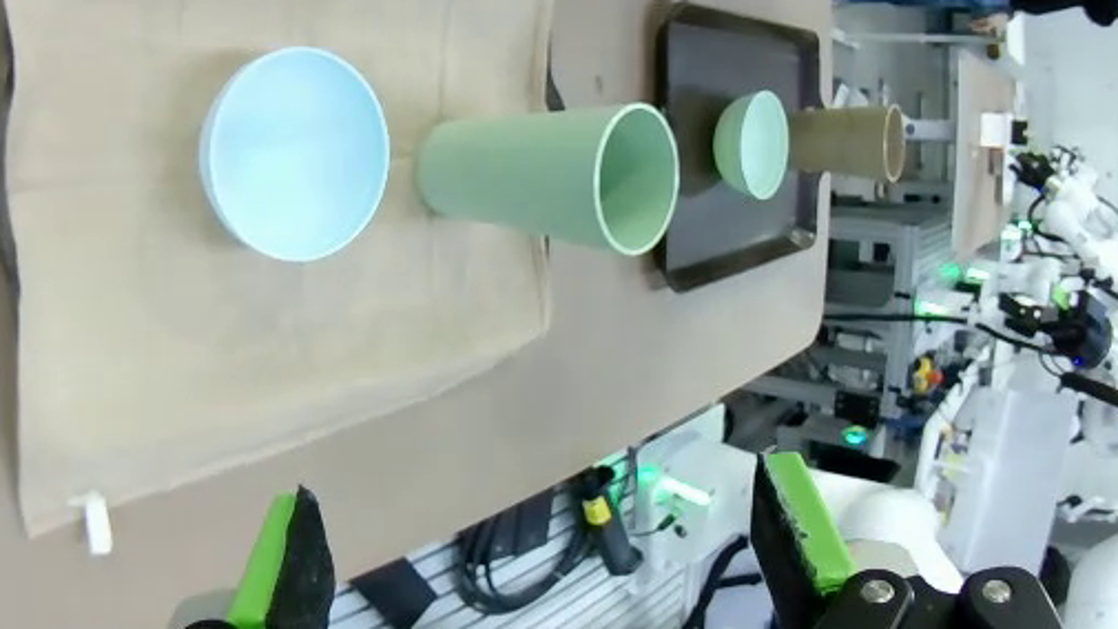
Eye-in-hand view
Answer farther or closer: relative to the camera, which way must the tan cup move to reach the pale blue bowl near (295, 145)?
Answer: closer
Which 3D move takes the tan cup near (860, 142) to the tray near (718, 56), stated as camera left/right, up/down and forward/back distances? A rough figure will do.
Answer: 7 in left / 3 in up / 0 in back
Which side of the image would the tan cup move toward on its way to the pale blue bowl near (295, 145), the left or the right?
Answer: left
Does the pale blue bowl near (295, 145) come in wider than 2 in?
Answer: yes
